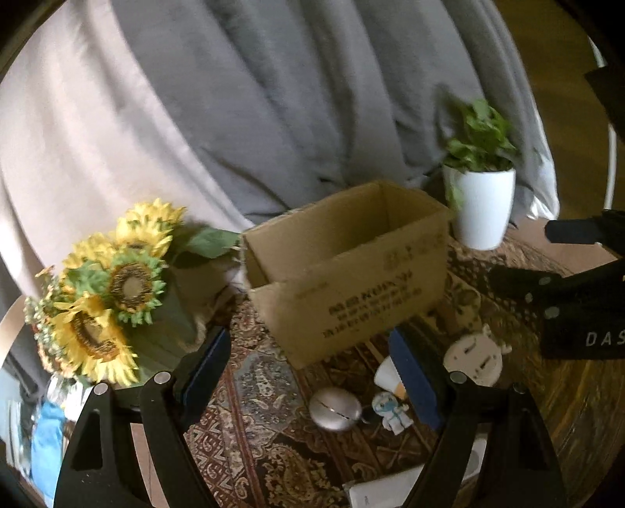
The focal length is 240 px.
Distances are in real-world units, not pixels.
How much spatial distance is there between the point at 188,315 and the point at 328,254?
231mm

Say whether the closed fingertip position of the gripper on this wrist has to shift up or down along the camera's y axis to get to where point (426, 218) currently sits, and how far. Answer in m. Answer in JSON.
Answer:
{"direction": "up", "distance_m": 0.083}

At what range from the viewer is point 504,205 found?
29.6 centimetres

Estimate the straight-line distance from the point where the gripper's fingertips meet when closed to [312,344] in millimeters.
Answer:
155

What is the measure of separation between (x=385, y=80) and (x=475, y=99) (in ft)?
0.574

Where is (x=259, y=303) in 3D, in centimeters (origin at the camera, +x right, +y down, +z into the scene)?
(-4.7, 3.6, 22.1)

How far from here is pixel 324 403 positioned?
22.4cm

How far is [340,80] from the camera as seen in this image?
28.5cm

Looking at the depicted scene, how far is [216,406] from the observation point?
0.278 metres

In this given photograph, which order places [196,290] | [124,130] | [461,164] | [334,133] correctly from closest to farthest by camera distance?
1. [124,130]
2. [461,164]
3. [334,133]
4. [196,290]

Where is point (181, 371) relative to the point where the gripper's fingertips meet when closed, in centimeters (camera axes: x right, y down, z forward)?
(-4.8, 0.5, -5.6)

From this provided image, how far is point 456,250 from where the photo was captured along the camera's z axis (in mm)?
384

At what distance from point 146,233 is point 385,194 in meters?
0.337

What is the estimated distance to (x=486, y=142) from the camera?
0.261m

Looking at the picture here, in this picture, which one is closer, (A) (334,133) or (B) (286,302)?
(B) (286,302)

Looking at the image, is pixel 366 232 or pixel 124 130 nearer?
pixel 124 130

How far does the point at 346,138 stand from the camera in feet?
1.144

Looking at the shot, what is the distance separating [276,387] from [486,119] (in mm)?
546

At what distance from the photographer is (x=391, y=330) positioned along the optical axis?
1.000 feet

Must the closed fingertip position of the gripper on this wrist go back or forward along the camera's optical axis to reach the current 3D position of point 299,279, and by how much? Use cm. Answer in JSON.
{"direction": "forward", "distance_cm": 8.7}

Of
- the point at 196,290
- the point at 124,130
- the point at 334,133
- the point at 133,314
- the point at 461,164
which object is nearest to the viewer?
the point at 133,314

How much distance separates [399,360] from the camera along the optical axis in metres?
0.095

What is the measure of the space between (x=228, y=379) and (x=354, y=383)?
0.607 ft

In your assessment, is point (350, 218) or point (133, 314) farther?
point (350, 218)

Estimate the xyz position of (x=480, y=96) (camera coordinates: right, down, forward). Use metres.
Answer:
(0.314, -0.310, 0.271)

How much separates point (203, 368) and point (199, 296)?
1.208ft

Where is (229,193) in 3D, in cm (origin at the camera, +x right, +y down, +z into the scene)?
(-14.5, -13.1, 40.9)
